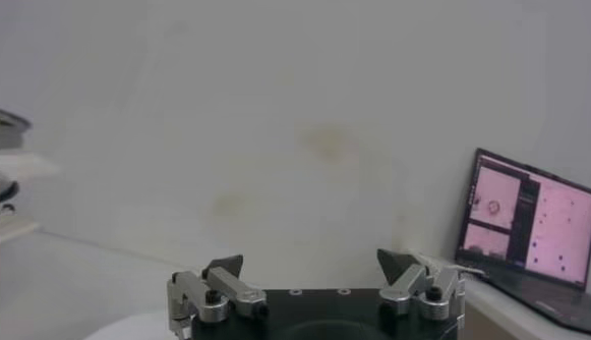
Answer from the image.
Q1. How far apart, point to point, are the spot at pixel (439, 268) and the spot at pixel (524, 171), in centimetres? Roughly is fine.
A1. 34 centimetres.

Q2. Point to the laptop, then give the depth in centimetres.
A2. (527, 227), 75 centimetres

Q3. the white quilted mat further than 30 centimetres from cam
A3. Not in frame.

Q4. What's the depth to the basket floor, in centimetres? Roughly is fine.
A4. No basket floor in view.

